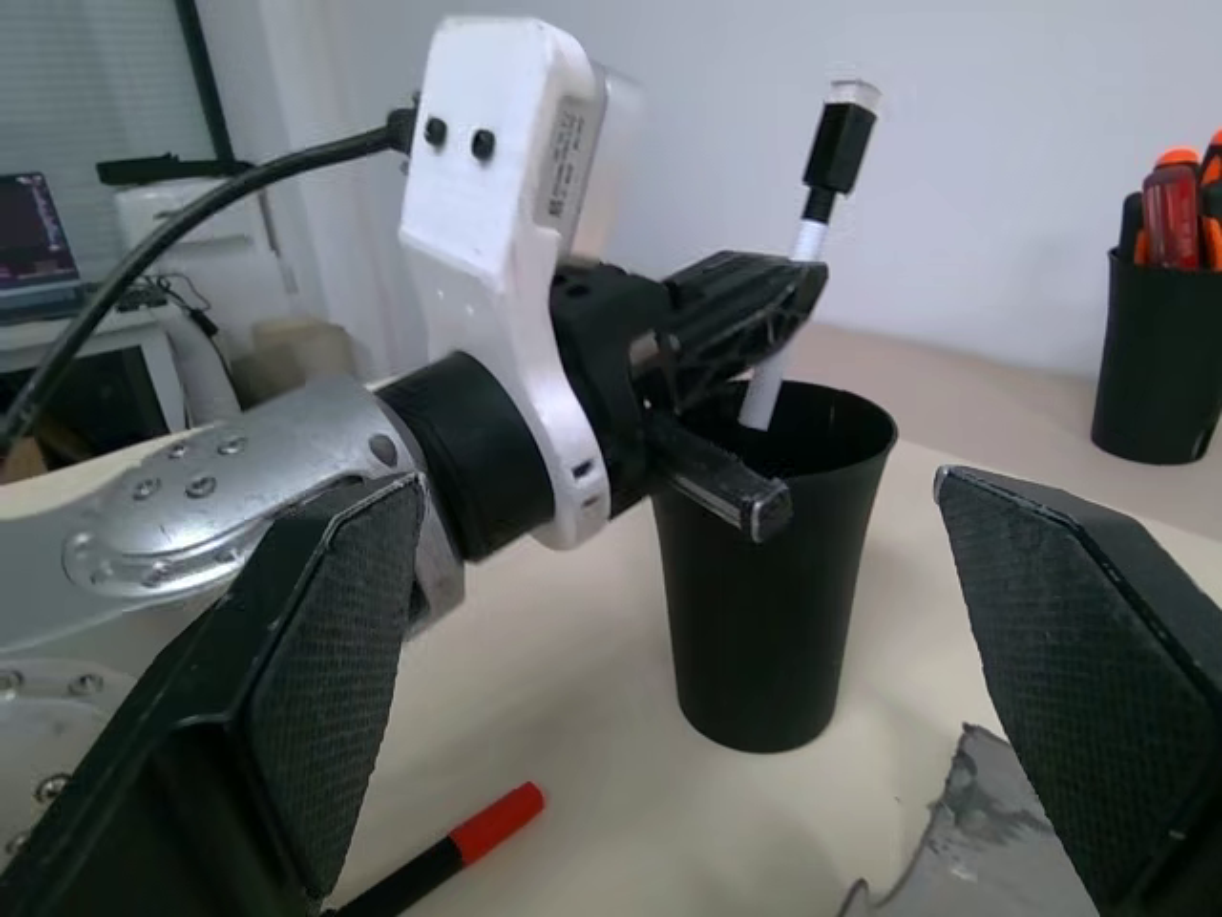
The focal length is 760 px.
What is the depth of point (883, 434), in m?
0.236
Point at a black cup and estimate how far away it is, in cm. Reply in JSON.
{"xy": [778, 640], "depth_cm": 24.0}
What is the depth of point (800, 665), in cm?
24.6
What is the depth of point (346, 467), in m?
0.143
